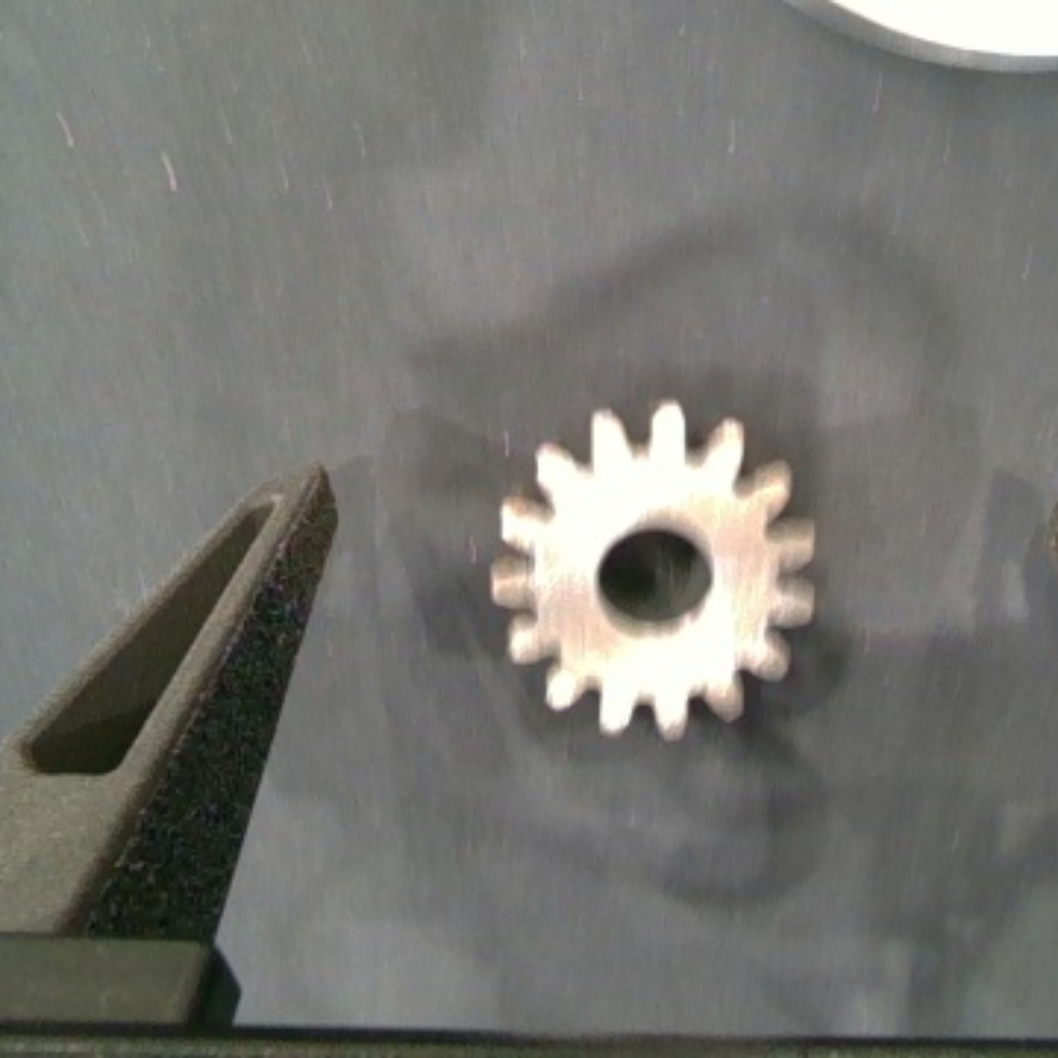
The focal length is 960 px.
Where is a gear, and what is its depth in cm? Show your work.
Location: (656, 592)
Opposite edges: (492, 571), (792, 571)
Size in pixels = 792 - 492 = 300 px
Physical size ≈ 3.9 cm
Depth = focal length * physical size / size in pixels = 960 * 3.9 / 300 = 12.5 cm
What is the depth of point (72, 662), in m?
0.146
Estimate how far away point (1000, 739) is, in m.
0.157
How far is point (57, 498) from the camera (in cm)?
14.2
